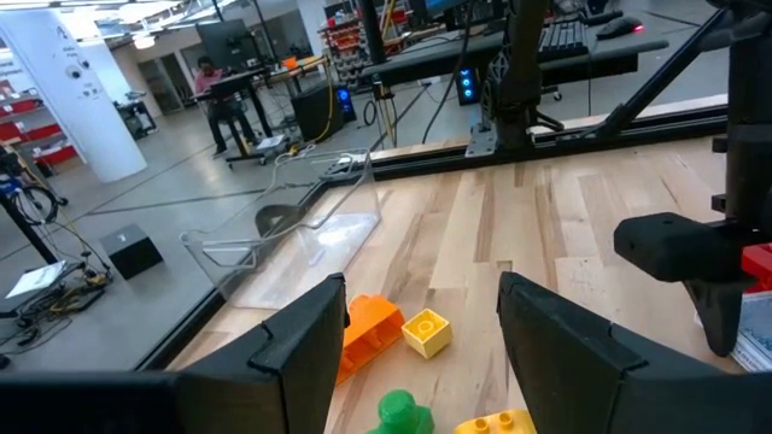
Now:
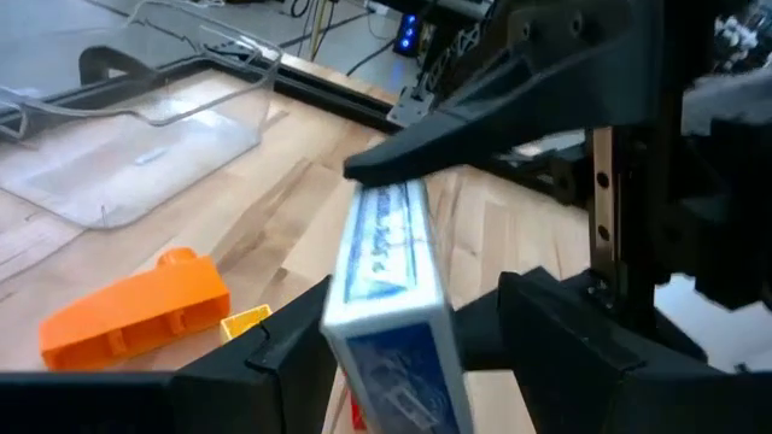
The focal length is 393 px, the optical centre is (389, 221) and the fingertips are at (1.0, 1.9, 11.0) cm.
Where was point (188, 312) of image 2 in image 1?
[379, 330]
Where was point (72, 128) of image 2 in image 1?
[277, 249]
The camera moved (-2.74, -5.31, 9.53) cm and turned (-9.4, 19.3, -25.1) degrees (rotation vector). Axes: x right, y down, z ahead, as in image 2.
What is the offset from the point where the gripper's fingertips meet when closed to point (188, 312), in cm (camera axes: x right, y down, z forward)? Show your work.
Match in image 1: (379, 330)
Lens distortion: small
Without the rotation = (379, 330) rotated by (9.4, -19.3, 25.1) degrees = (211, 226)
Parallax in y = 226 - 312 = -86 px
Pixels from centre = 226 - 221 = 5 px
Depth = (focal length * move down - pixels from centre * move ahead) / parallax = (393 * (-5.31) - 5 * 9.53) / (-86) = (-2086.83 - 47.65) / (-86) = -2134.48 / (-86) = 24.8 cm
Right of the camera ~ -12.8 cm
Down from the camera ~ 5.9 cm
Offset = (right, down, depth) - fingertips = (-12.8, 5.9, 24.8) - (1.0, 1.9, 11.0) = (-13.8, 4.0, 13.8) cm
Would closing now pinch that exact spot? no
